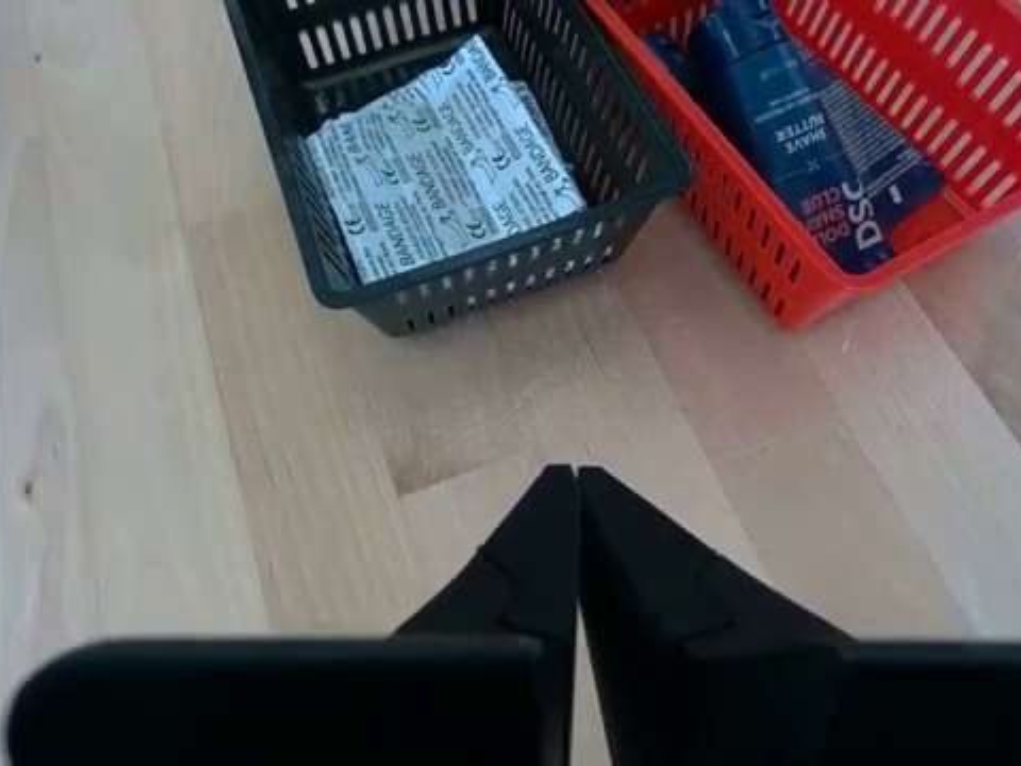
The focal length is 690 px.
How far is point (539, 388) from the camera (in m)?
0.228
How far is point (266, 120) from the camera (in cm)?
20.7
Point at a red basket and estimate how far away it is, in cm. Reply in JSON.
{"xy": [990, 92], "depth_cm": 22.6}
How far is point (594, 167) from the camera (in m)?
0.242
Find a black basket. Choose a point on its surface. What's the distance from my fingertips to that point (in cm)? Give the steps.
Where the fingertips would meet: at (582, 497), depth: about 10.9 cm
Black basket: at (332, 52), depth: about 27.6 cm
Ahead = object depth - fingertip depth = 27.6 - 10.9 = 16.7 cm
Right of the fingertips: about -8.4 cm
Down from the fingertips: about -15.0 cm
Distance = sqrt(ahead^2 + right^2 + down^2) = sqrt(16.7^2 + (-8.4)^2 + (-15.0)^2) = 24.0 cm
